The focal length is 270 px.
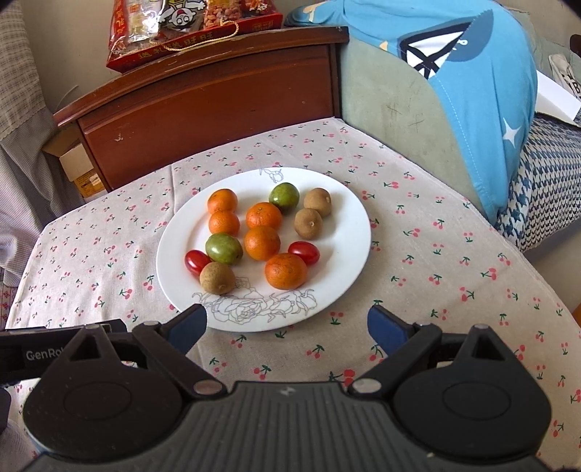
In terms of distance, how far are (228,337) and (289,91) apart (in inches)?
14.97

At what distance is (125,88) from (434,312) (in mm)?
461

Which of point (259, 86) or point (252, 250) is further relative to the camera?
point (259, 86)

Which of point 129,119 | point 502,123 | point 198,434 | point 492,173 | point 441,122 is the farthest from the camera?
point 129,119

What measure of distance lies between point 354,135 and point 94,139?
0.422 metres

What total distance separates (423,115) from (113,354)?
33.3cm

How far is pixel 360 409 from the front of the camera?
0.049 m

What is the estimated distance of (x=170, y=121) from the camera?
14.51 inches

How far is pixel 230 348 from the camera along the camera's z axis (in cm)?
18.7

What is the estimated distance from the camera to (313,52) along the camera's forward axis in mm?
351

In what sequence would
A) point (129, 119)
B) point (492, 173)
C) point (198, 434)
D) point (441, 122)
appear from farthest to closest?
point (129, 119) → point (441, 122) → point (492, 173) → point (198, 434)

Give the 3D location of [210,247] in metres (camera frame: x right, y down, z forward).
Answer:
(-0.066, 0.003, 0.226)

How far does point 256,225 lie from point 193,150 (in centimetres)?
25.7

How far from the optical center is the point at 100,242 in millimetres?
294

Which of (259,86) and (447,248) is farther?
(259,86)

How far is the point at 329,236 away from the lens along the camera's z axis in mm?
243

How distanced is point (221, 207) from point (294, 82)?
0.268m

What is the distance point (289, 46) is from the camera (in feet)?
1.073

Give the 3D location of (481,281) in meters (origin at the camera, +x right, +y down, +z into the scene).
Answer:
(0.167, 0.032, 0.188)

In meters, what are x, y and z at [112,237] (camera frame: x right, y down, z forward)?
(-0.224, -0.009, 0.295)

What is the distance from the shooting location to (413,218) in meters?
0.250

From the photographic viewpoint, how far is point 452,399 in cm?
4.5

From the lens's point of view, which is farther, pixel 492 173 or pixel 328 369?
pixel 492 173
